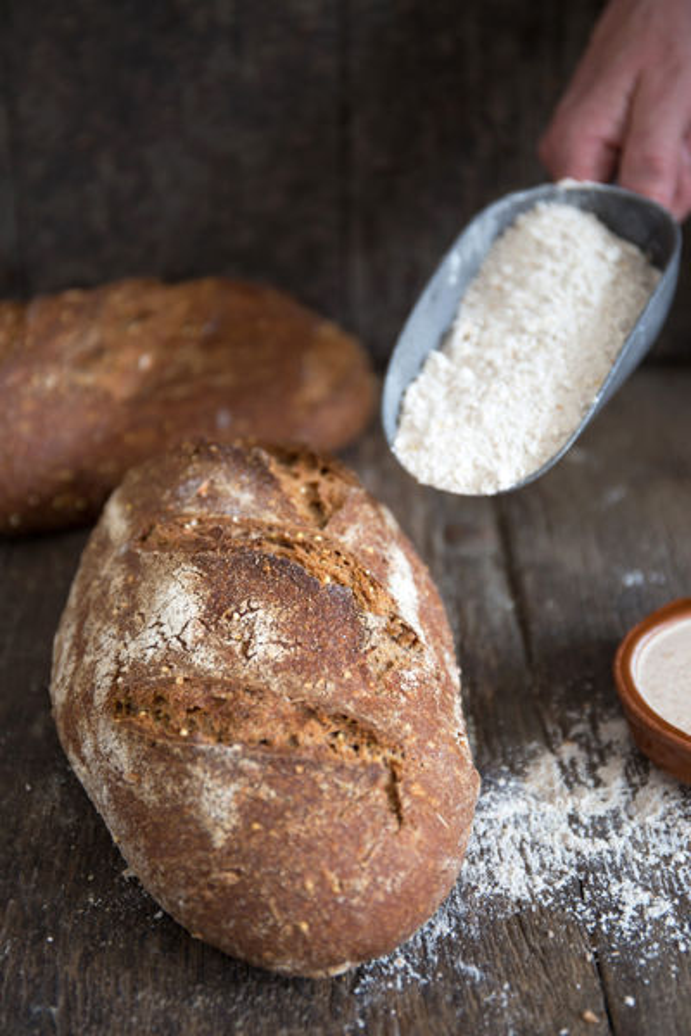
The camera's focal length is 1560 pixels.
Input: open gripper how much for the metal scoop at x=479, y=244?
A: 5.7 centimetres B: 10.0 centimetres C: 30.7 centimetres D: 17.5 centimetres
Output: B: 10.0 centimetres
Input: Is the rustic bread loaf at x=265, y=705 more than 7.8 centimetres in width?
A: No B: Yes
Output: B: Yes
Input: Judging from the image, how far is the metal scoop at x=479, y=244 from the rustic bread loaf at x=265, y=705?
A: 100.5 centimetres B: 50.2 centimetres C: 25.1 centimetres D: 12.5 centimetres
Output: C: 25.1 centimetres
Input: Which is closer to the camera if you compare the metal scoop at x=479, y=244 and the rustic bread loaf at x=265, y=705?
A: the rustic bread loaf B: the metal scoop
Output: A: the rustic bread loaf
